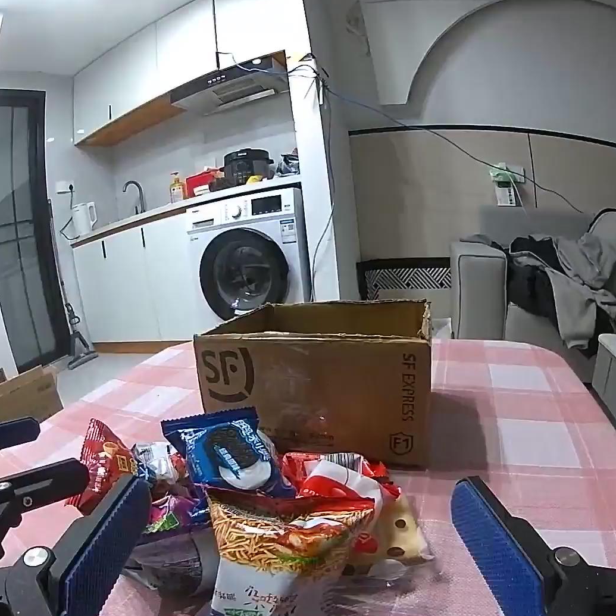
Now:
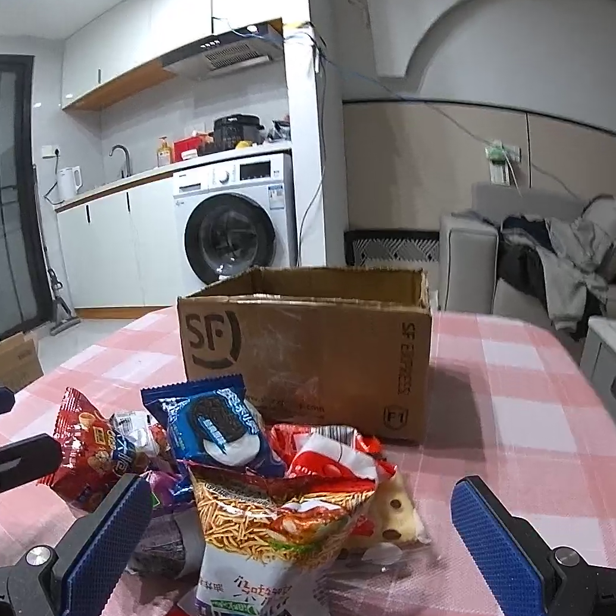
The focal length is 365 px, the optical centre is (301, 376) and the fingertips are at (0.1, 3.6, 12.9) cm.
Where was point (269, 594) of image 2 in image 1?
[277, 602]
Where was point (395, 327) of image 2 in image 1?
[396, 357]
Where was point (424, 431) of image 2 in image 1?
[429, 456]
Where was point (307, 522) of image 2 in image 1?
[311, 537]
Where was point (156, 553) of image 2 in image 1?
[174, 569]
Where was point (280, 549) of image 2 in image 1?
[287, 561]
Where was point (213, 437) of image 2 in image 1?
[228, 464]
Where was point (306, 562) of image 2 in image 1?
[311, 573]
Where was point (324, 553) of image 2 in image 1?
[327, 565]
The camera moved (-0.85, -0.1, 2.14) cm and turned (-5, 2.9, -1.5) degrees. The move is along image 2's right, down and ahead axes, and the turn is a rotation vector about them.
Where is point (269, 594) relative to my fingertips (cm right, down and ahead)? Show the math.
Same point in image 1: (277, 602)
Lens distortion: too large to triangulate
Estimated depth ≈ 14.7 cm
Right of the camera ≈ -1.5 cm
Down from the camera ≈ 10.1 cm
Offset = (right, down, depth) - fingertips = (-1.5, 10.1, 14.7) - (0.1, 3.6, 12.9) = (-1.6, 6.5, 1.8) cm
Is that point where the fingertips would close? no
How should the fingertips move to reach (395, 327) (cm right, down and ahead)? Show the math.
Same point in image 1: (396, 357)
Lens distortion: small
With the camera's turn undone = (396, 357) rotated by (5, -2.9, 1.5) degrees = (378, 328)
Shift in x = 378 - 395 = -17 px
Pixels from centre = 378 - 301 = 77 px
Depth = (focal length · move right - pixels from centre · move ahead) / shift = (365 · (-0.85) - 77 · 2.14) / (-17) = (-310.25 - 164.78) / (-17) = -475.03 / (-17) = 27.9 cm
Right of the camera ≈ 7.4 cm
Down from the camera ≈ -3.9 cm
Offset = (right, down, depth) - fingertips = (7.4, -3.9, 27.9) - (0.1, 3.6, 12.9) = (7.3, -7.5, 15.0) cm
Is that point where the fingertips would close? no
